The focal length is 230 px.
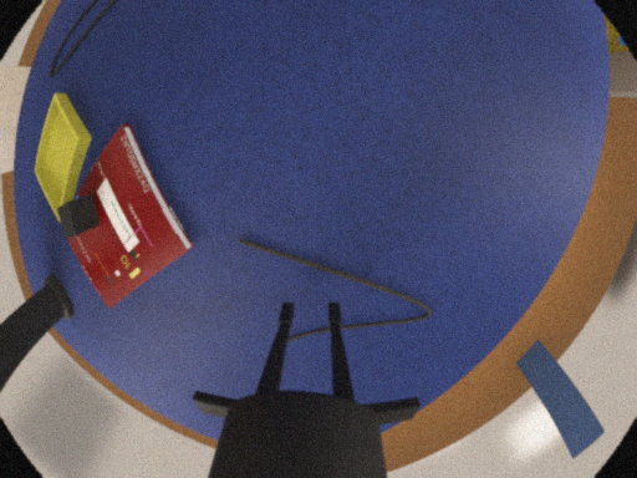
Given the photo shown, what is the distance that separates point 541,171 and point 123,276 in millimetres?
439

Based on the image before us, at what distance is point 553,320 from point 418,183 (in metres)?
2.734

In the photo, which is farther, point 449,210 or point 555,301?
point 555,301

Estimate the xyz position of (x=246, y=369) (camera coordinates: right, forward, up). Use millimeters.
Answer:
(-84, 225, -152)

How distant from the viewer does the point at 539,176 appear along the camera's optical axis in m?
0.140

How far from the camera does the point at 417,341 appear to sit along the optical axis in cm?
20.6

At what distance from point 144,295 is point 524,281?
0.430 meters

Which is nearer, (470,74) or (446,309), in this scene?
(470,74)

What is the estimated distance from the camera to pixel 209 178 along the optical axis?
0.151 m

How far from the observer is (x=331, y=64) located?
4.78 inches

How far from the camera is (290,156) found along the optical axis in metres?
0.146

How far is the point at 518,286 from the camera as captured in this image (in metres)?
0.184

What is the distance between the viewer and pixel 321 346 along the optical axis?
0.679 feet

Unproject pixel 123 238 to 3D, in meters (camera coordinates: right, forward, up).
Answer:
(-0.183, 0.158, 0.001)

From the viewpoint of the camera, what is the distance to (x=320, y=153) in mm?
145

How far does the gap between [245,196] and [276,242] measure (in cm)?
4.1

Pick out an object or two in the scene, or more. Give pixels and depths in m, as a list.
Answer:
- cube (77,215): 0.123 m
- book (126,222): 0.152 m

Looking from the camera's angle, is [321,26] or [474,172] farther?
[474,172]
